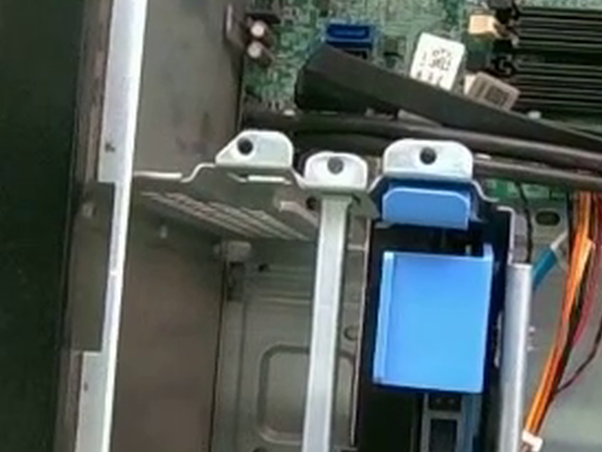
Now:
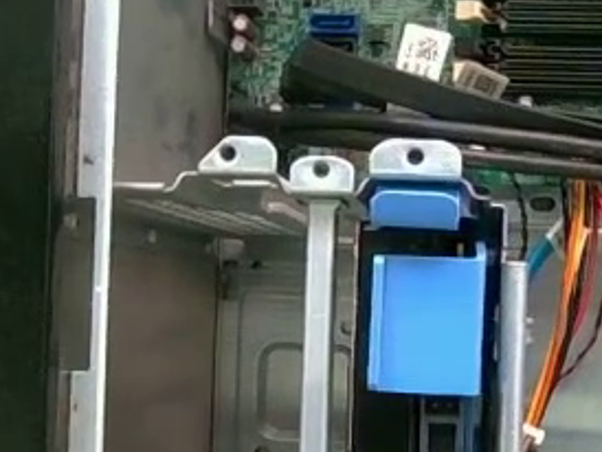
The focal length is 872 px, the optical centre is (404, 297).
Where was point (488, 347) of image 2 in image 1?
[491, 353]
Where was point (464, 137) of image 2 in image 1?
[474, 145]
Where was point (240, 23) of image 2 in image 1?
[258, 29]
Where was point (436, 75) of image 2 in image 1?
[448, 86]
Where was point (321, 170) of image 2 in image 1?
[335, 166]
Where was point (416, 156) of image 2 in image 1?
[428, 156]
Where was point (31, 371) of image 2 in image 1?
[45, 350]
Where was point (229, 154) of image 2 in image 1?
[246, 148]
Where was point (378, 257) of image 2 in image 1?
[388, 253]
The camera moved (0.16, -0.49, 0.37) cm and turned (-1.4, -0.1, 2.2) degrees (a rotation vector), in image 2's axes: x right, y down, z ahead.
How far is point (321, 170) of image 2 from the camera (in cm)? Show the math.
In image 1: (335, 166)
Lens distortion: small
With the camera's turn undone = (335, 166) rotated by (1.4, 0.1, -2.2) degrees = (331, 147)
Disparity in y = 147 − 170 = -23 px
Pixels from centre = 147 − 297 = -150 px
Depth = (focal length × move down − pixels from centre × move ahead) ÷ disparity = (872 × (-0.49) − (-150) × 0.37) ÷ (-23) = (-427.28 − (-55.5)) ÷ (-23) = -371.78 ÷ (-23) = 16.2 cm
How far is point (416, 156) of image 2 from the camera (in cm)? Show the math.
In image 1: (428, 156)
Lens distortion: small
With the camera's turn undone = (428, 156) rotated by (1.4, 0.1, -2.2) degrees = (424, 133)
Disparity in y = 133 − 156 = -23 px
Pixels from centre = 133 − 297 = -164 px
Depth = (focal length × move down − pixels from centre × move ahead) ÷ disparity = (872 × (-0.49) − (-164) × 0.37) ÷ (-23) = (-427.28 − (-60.68)) ÷ (-23) = -366.6 ÷ (-23) = 15.9 cm
